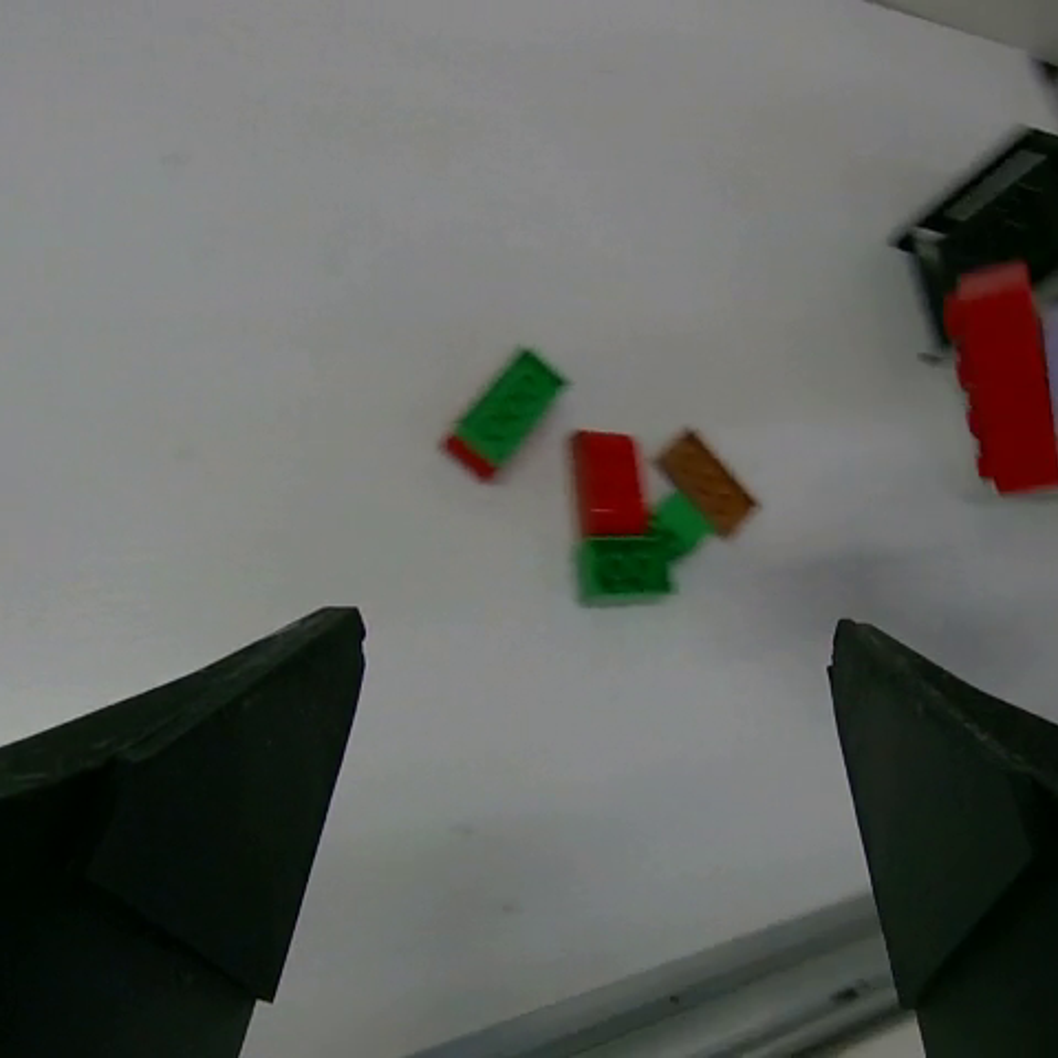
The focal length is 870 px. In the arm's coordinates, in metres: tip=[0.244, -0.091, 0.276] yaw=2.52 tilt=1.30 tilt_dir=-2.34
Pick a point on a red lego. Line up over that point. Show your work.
Red lego: at (605, 457)
Spot straight below the gripper: (337, 781)
Error right in the image ≈ 0.111 m
Error up in the image ≈ 0.168 m
Image right, in the arm's axes = (cos(yaw), sin(yaw)) = (cos(2.52), sin(2.52)) = (-0.813, 0.582)
Image up, in the arm's axes = (-sin(yaw), cos(yaw)) = (-0.582, -0.813)
Move = error right * image right + error up * image up = 0.111 * (-0.813, 0.582) + 0.168 * (-0.582, -0.813) = (-0.188, -0.072) m
Target = tip + move = (0.244, -0.091) + (-0.188, -0.072) = (0.056, -0.163) m
Distance to move = sqrt((-0.188)^2 + (-0.072)^2) = 0.201 m
Lined up to begin with (within 0.02 m)? 0.201 >= 0.02, so no
